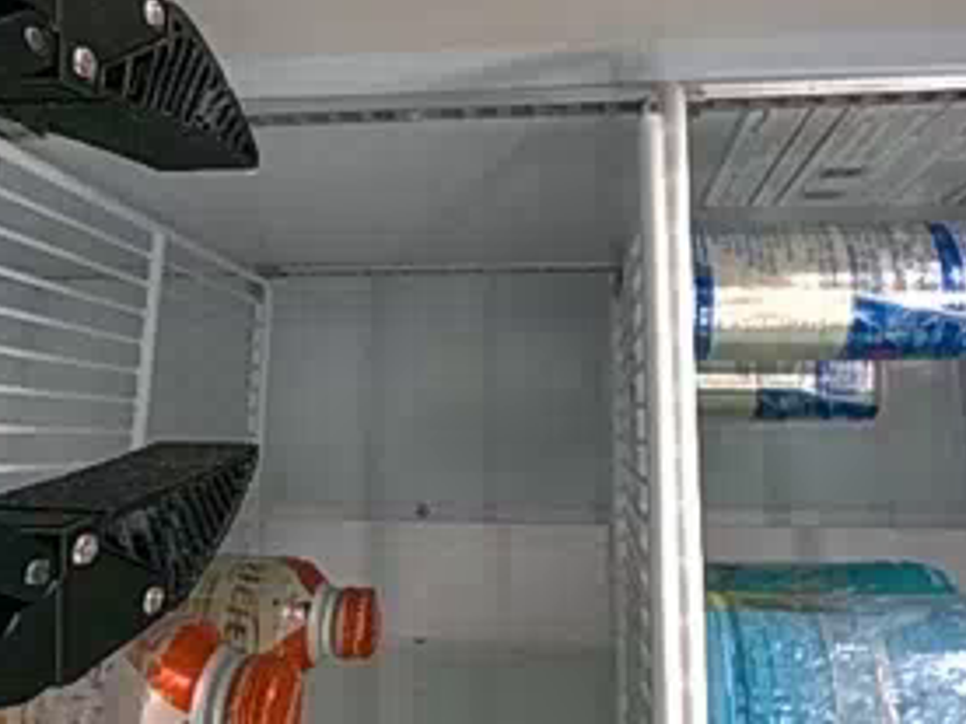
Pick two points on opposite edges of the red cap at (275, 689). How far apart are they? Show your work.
Physical span ≈ 2.7 cm
Edge pixels: (232, 689), (302, 689)
Apparent span = 302 − 232 = 70 px
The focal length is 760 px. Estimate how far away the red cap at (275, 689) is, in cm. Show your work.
Depth = focal length × physical span / apparent span = 760 × 2.7 / 70 = 29.3 cm
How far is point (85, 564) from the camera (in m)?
0.12
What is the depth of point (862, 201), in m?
0.42
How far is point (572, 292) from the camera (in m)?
0.59
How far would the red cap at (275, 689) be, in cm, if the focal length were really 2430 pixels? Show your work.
Depth = focal length × physical span / apparent span = 2430 × 2.7 / 70 = 93.7 cm
